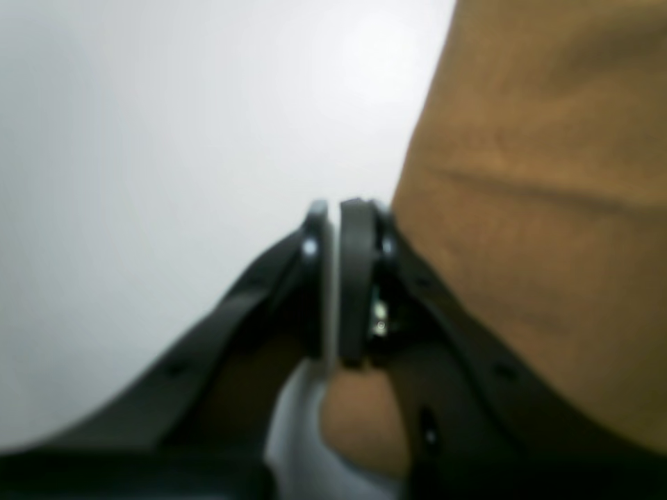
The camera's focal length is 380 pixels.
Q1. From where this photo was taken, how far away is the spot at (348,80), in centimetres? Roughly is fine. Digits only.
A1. 11

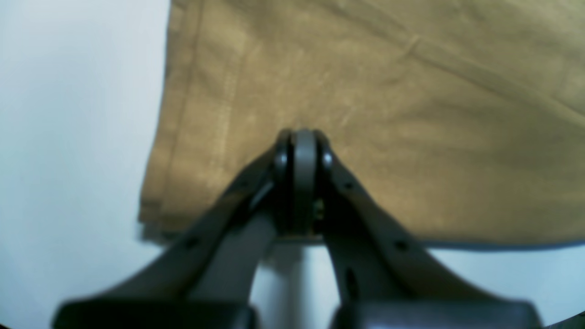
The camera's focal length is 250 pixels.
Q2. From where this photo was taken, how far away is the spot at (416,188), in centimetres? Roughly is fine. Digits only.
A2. 14

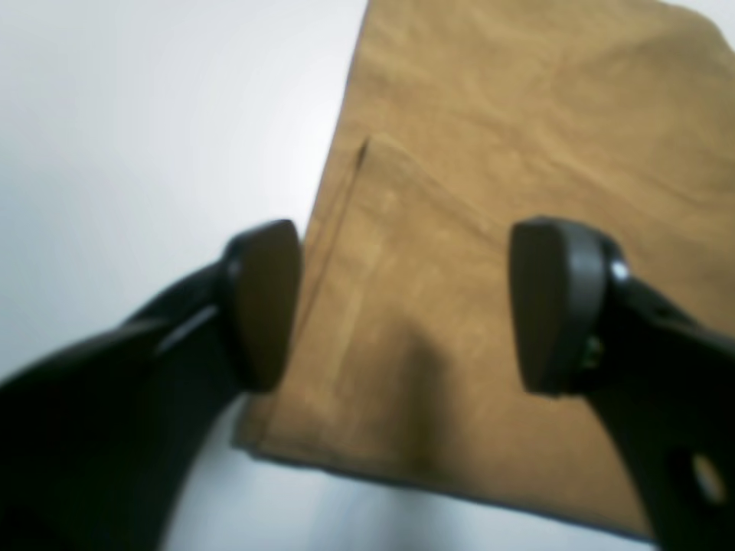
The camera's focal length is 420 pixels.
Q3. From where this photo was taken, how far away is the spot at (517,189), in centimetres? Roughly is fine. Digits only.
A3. 20

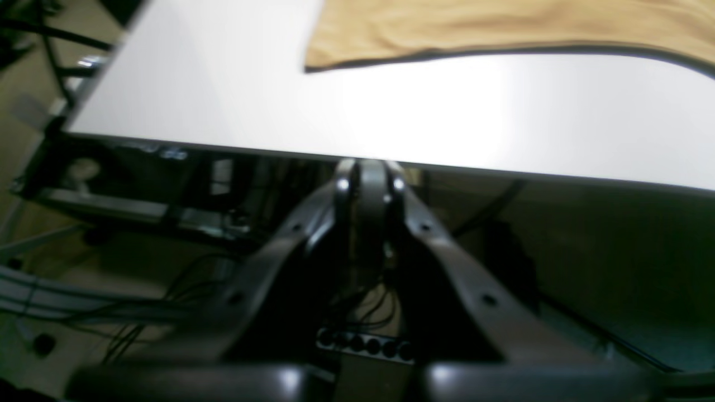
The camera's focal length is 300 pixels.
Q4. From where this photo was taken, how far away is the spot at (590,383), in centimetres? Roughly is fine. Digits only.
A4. 4

